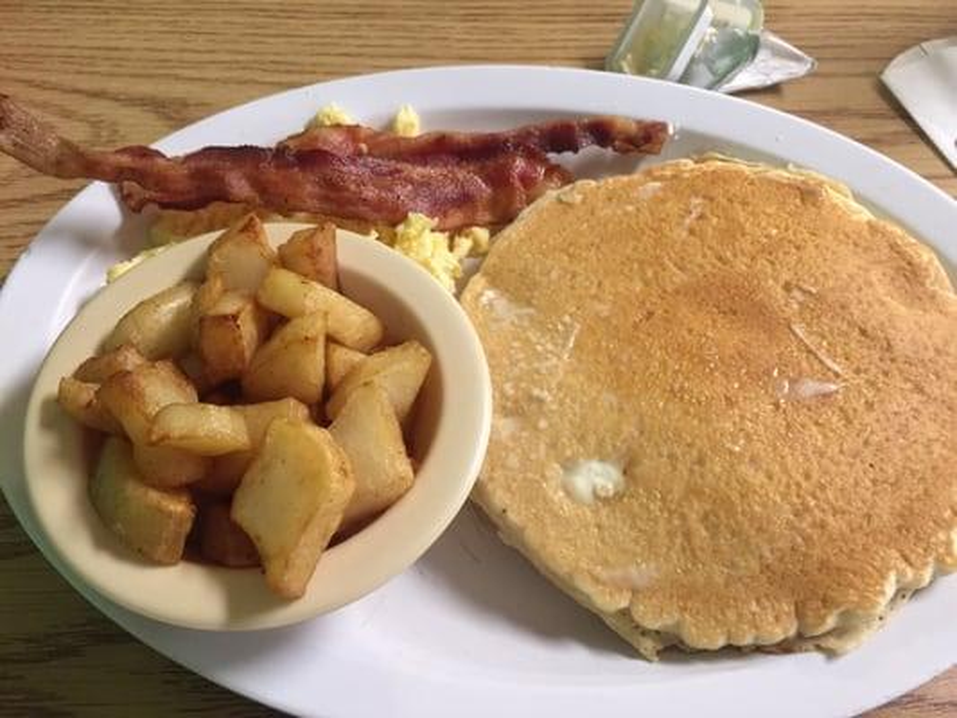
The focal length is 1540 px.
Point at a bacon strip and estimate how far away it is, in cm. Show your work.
Location: (489, 142)
Opposite edges: (280, 142), (665, 135)
Span in pixels = sqrt((665 - 280)^2 + (142 - 135)^2) = 385 px
Real span ≈ 13.2 cm
Depth = focal length * real span / span in pixels = 1540 * 13.2 / 385 = 52.8 cm
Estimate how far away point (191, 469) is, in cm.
38.1
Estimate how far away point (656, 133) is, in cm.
53.0
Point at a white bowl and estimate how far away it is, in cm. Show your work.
Location: (347, 559)
Opposite edges: (42, 523), (487, 383)
Span in pixels = sqrt((487 - 42)^2 + (523 - 383)^2) = 467 px
Real span ≈ 12.1 cm
Depth = focal length * real span / span in pixels = 1540 * 12.1 / 467 = 39.9 cm
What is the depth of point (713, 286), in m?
0.47
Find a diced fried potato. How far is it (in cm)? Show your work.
Location: (293, 501)
Opposite edges: (280, 595), (304, 422)
Span in pixels = sqrt((304 - 280)^2 + (595 - 422)^2) = 175 px
Real span ≈ 4.2 cm
Depth = focal length * real span / span in pixels = 1540 * 4.2 / 175 = 37.0 cm
